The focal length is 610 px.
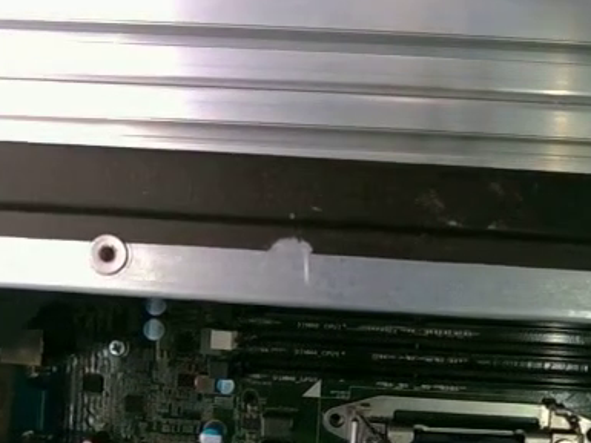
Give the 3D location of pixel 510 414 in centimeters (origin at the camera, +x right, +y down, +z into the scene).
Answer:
(7.8, 7.0, 21.5)

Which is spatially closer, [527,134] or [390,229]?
[390,229]

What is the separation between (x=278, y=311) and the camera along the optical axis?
221 mm

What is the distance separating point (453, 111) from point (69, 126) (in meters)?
0.161

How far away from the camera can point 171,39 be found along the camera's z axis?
25.8cm

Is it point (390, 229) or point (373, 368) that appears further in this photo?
point (373, 368)

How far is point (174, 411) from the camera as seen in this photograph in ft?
0.734

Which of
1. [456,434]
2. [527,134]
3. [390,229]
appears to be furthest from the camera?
[527,134]

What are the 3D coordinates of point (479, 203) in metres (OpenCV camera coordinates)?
(0.022, -0.002, 0.073)

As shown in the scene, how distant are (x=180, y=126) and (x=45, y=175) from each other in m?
0.186

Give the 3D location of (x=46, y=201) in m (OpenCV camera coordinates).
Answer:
(-0.031, -0.002, 0.077)

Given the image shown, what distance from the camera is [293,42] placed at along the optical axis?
0.255 m

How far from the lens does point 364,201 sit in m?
0.074

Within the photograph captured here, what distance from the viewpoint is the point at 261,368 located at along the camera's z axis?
21.9cm

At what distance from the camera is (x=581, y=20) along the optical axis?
248 mm

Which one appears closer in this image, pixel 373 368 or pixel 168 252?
pixel 168 252

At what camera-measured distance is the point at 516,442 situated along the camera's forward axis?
8.36 inches

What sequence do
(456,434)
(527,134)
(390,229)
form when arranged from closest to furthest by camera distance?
(390,229), (456,434), (527,134)

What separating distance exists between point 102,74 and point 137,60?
0.016 meters

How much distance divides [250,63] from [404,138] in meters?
0.071

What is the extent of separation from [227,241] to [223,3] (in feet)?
0.666

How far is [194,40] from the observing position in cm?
25.7

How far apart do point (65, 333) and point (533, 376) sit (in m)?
0.170
